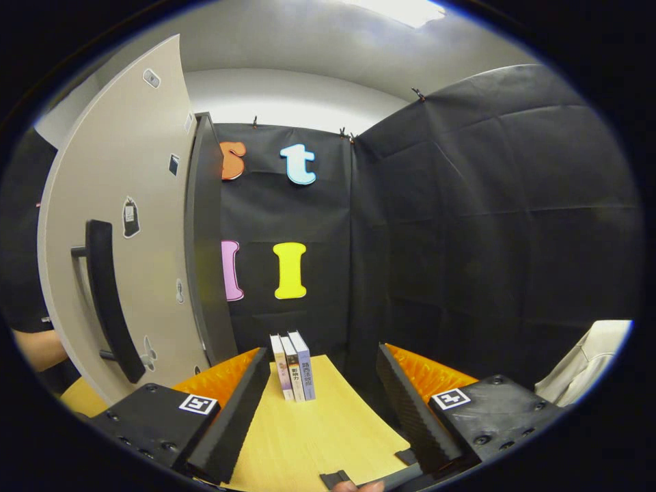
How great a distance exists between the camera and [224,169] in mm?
861

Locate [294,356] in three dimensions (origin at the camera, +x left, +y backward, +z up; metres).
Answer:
(0.087, -0.517, -0.336)

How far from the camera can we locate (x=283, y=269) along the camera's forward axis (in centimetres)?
99.3

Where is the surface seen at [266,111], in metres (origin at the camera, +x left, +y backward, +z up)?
(0.341, -0.996, 0.870)

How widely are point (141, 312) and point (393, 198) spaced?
2.970ft

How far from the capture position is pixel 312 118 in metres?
1.115

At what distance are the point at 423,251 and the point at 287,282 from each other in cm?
61.8

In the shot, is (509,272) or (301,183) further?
(301,183)

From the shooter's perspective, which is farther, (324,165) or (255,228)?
(324,165)

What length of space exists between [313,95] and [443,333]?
5.432 ft

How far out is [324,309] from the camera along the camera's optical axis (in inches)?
42.25

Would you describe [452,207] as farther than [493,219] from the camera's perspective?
Yes

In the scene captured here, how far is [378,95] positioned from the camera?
1.445 metres

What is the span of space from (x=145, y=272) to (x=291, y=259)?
32.04 inches

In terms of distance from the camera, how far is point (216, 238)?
1.902ft

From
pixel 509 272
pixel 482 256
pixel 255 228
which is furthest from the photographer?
pixel 255 228

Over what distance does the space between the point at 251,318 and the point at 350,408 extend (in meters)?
0.637

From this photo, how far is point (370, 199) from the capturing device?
1006 mm

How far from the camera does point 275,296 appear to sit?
0.974 m

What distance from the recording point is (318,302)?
1062 mm

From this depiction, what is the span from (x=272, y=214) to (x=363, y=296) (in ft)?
2.032

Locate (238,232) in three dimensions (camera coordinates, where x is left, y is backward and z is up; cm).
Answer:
(39.0, -90.6, 6.8)

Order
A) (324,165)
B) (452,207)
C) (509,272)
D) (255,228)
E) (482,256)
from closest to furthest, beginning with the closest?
(509,272) < (482,256) < (452,207) < (255,228) < (324,165)
